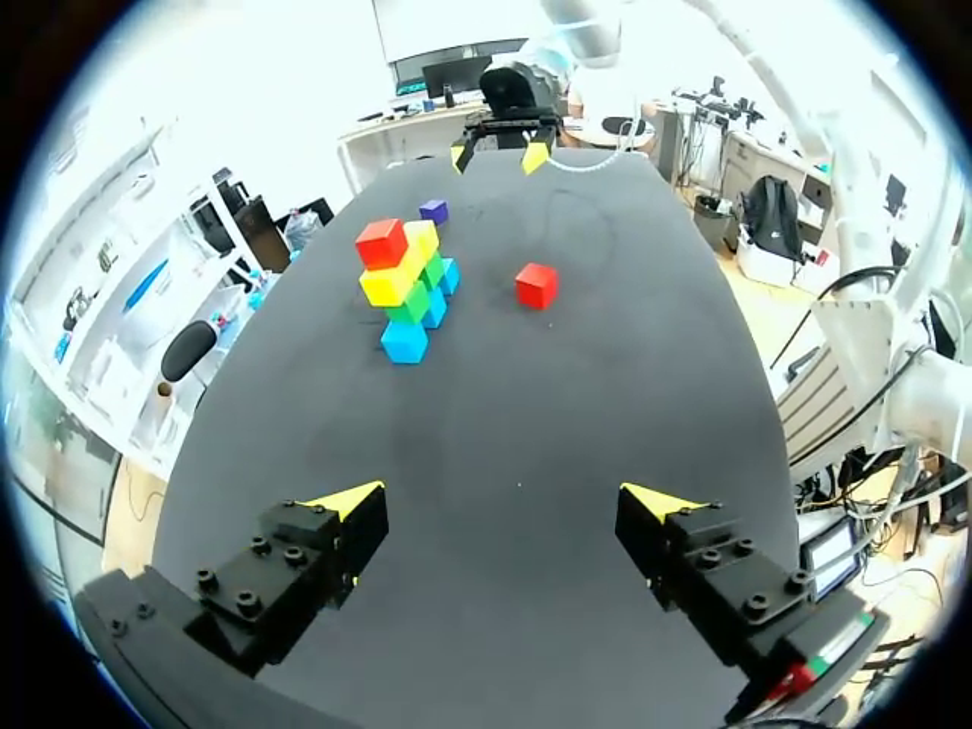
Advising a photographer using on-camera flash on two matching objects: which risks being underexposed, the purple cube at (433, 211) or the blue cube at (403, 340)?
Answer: the purple cube
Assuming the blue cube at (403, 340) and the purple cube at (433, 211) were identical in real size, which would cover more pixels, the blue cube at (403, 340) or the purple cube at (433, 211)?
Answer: the blue cube
